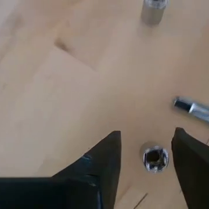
Is the arm lined up on the small upright silver socket located at 155,159, give or take 3 centimeters? -> yes
